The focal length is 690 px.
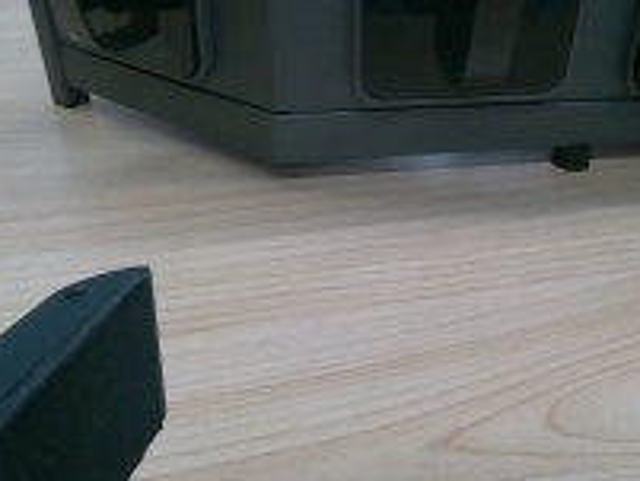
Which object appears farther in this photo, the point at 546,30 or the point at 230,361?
the point at 546,30

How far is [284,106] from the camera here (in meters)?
0.23

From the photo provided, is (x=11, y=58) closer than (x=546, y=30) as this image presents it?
No

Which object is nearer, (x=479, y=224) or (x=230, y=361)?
(x=230, y=361)

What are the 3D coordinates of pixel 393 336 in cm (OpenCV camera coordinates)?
(1.9, 2.5, 17.8)

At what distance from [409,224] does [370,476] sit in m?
0.10

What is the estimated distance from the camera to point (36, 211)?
0.763 ft

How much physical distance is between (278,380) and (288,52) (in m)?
0.11

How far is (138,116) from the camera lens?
0.29 meters

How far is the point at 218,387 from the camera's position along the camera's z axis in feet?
0.54

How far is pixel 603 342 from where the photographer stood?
174 millimetres

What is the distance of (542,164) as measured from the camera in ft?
0.85

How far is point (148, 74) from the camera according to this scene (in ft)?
0.86

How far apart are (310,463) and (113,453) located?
0.07 meters

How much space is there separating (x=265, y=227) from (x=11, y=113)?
5.60 inches

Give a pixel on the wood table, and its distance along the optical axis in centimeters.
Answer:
[380,288], 19.5 centimeters

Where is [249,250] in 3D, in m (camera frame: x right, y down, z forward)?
(-0.021, 0.003, 0.212)

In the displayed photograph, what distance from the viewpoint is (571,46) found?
22.5cm
